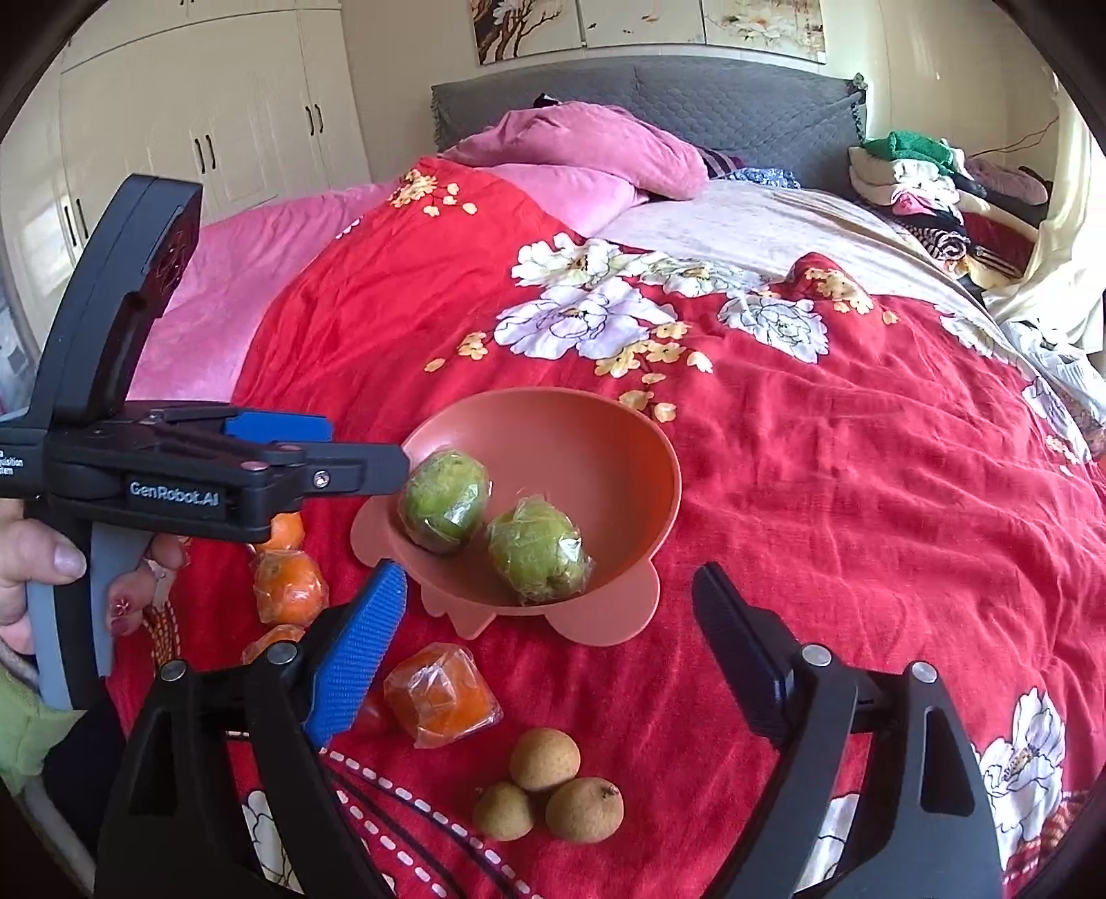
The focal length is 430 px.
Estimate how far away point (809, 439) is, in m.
0.218
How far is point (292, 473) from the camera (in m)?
0.106
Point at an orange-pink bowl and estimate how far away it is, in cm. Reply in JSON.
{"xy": [574, 447], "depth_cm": 23.6}
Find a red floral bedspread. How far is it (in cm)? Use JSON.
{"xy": [885, 485], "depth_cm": 18.1}
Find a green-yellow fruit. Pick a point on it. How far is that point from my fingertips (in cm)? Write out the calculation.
Where the fingertips would meet: at (550, 573), depth ≈ 12.9 cm
Green-yellow fruit: at (443, 497), depth ≈ 19.7 cm
Forward = object depth - fingertip depth = 19.7 - 12.9 = 6.8 cm
Right of the fingertips ≈ -5.0 cm
Down from the fingertips ≈ -1.7 cm
Total distance = √(forward² + right² + down²) = √(6.8² + (-5.0)² + (-1.7)²) = 8.6 cm
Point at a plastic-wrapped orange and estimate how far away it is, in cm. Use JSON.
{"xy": [289, 588], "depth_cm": 17.3}
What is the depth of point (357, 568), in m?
0.202
